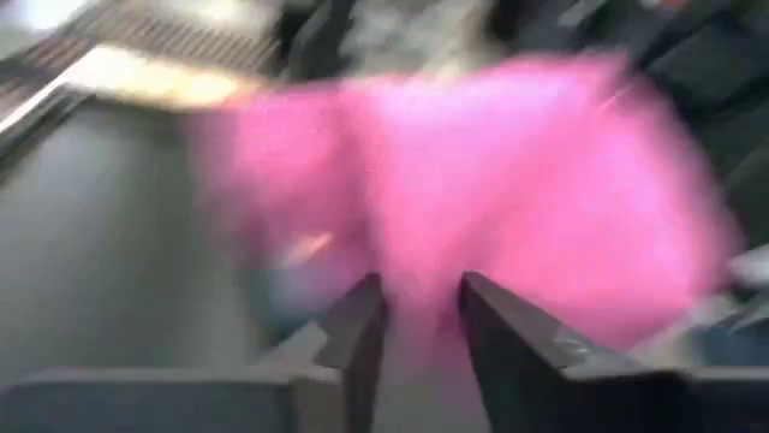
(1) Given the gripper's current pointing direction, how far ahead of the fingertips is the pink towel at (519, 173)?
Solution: 0.017 metres
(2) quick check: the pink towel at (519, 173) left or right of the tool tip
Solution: right
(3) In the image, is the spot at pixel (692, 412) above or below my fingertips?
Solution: below
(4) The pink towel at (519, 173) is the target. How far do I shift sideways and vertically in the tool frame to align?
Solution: right 0.029 metres, then up 0.029 metres
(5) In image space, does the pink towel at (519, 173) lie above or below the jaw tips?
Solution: above
